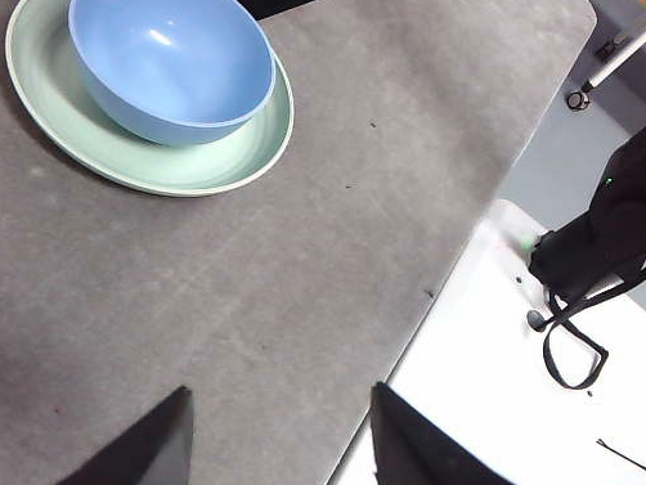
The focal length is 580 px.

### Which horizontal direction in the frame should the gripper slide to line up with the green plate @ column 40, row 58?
left

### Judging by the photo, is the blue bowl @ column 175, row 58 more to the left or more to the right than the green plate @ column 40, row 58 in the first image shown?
right

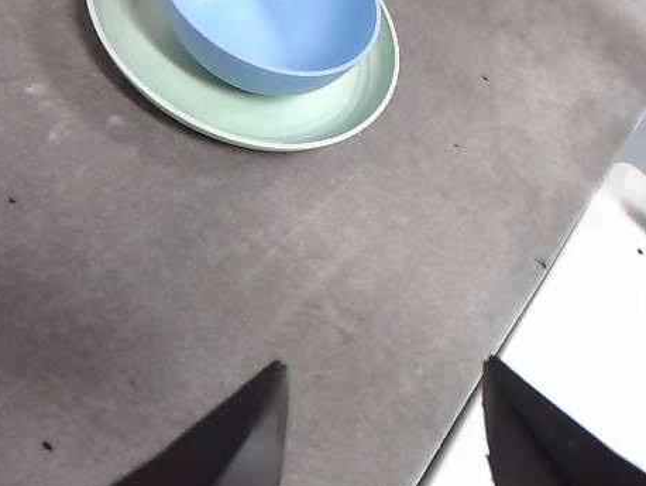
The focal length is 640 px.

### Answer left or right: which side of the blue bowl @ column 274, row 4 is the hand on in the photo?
right

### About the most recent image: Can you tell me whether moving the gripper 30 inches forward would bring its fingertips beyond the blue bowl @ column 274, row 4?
yep

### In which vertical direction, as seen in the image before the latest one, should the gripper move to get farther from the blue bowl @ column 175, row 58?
down

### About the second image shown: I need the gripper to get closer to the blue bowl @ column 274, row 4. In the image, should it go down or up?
up

